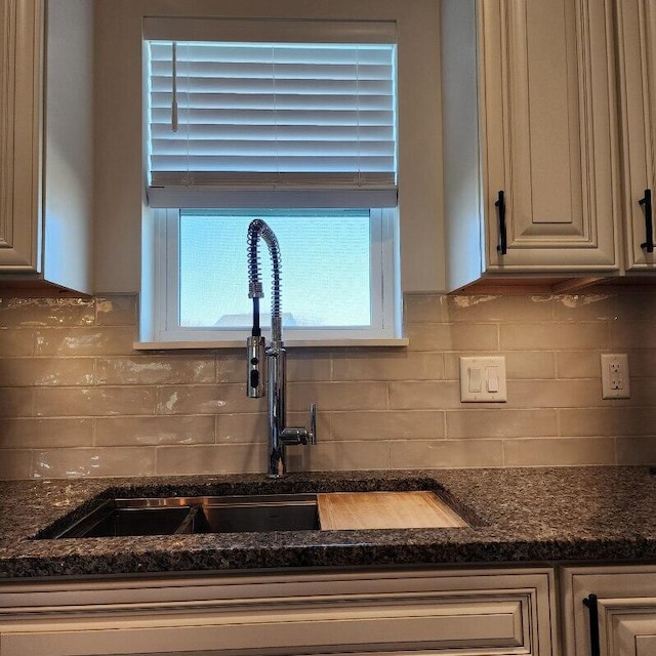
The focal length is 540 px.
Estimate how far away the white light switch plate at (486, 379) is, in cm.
141.6
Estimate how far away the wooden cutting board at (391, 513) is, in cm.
114.8
